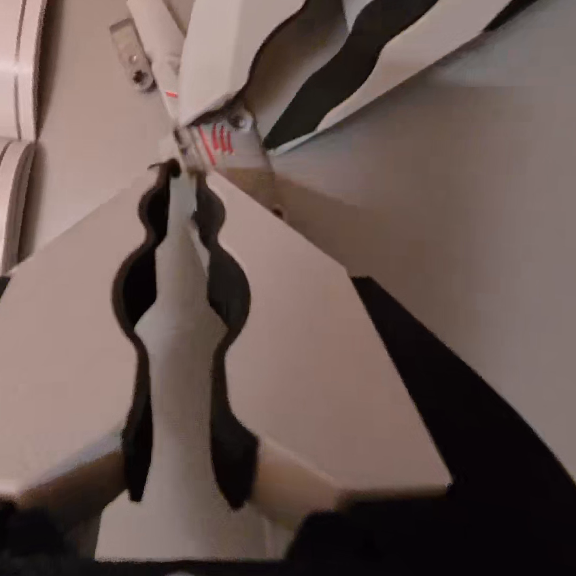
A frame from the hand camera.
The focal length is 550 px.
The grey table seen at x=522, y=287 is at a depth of 20 cm.
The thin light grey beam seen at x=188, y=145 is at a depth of 16 cm.
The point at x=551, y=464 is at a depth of 8 cm.
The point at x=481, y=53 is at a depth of 18 cm.
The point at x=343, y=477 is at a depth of 7 cm.
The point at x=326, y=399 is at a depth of 8 cm.
